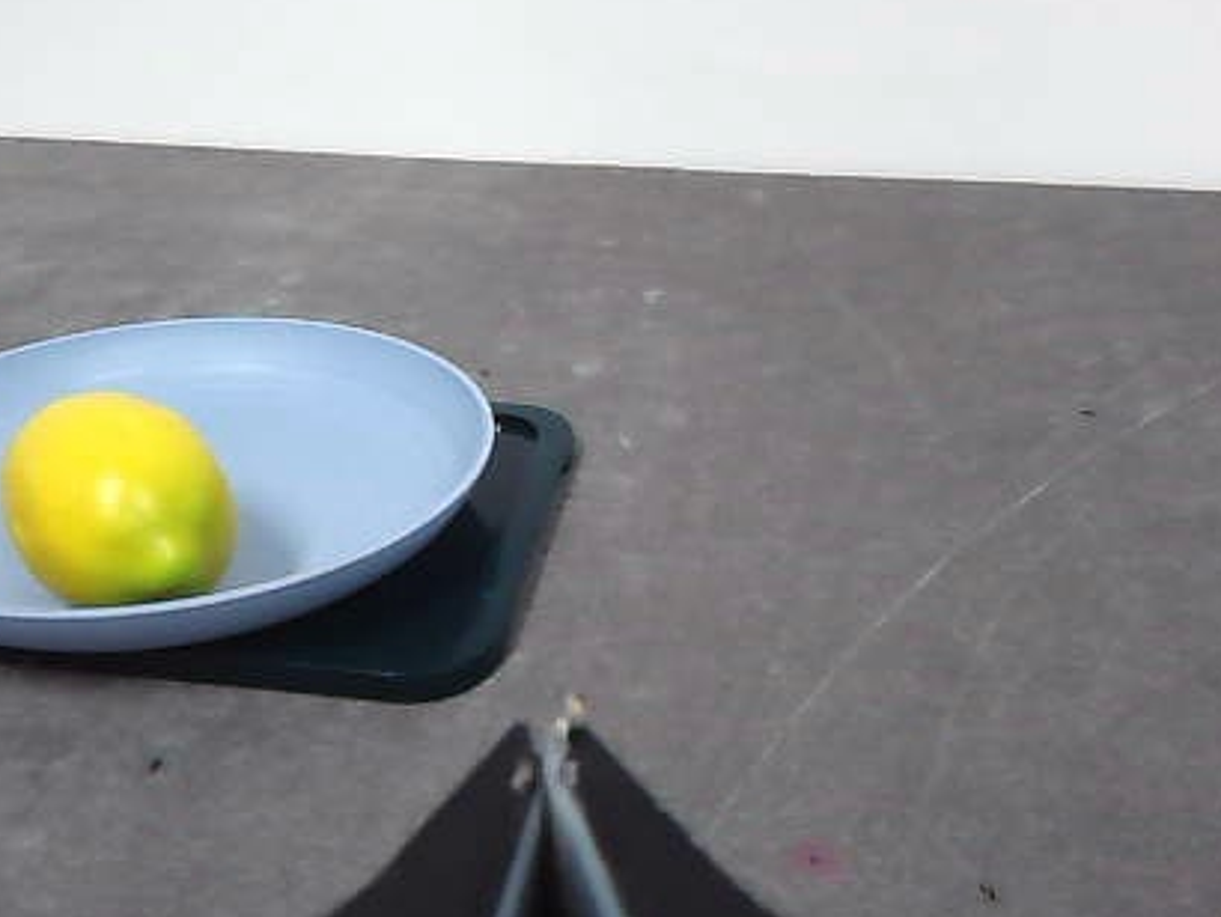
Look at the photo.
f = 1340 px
In reality, the lemon @ [117, 501] is 57 millimetres wide.
Depth-wise, of the lemon @ [117, 501] and the plate @ [349, 436], the nearer is the lemon.
